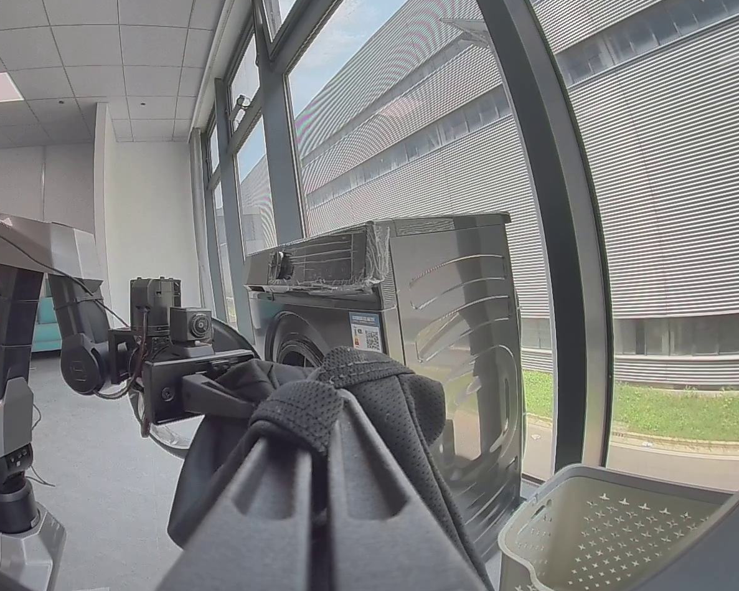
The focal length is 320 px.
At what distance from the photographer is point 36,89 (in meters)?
1.80

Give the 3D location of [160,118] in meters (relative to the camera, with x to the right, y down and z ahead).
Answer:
(-2.758, -2.254, 3.267)

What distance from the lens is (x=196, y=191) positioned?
403.4 cm

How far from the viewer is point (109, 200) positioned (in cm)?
308.1

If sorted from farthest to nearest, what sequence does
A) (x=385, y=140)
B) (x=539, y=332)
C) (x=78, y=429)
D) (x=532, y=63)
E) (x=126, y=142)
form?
(x=126, y=142), (x=78, y=429), (x=385, y=140), (x=539, y=332), (x=532, y=63)

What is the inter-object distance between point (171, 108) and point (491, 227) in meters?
4.27

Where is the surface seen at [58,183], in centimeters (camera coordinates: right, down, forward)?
(-424.5, -132.0, 300.2)

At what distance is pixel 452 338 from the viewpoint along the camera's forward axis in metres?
0.56

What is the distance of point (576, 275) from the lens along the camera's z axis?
1.963 feet

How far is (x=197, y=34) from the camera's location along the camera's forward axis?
2.02 m

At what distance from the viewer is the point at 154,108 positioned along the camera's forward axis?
297.7 centimetres

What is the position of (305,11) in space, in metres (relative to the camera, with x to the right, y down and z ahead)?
(-0.304, -1.529, 1.299)

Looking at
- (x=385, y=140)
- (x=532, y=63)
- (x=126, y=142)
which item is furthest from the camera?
(x=126, y=142)

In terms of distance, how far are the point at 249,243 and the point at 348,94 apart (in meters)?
1.95

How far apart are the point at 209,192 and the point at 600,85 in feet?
14.73

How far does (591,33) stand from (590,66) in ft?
0.25

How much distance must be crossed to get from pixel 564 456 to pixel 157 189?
16.327 ft

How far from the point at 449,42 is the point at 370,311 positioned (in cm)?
88.5

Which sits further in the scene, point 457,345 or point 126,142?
point 126,142

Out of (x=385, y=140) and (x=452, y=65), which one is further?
(x=385, y=140)

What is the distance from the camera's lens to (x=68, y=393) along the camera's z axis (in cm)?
195.2

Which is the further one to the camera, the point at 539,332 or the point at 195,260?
the point at 195,260

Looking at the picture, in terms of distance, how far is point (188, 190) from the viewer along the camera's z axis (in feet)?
13.31
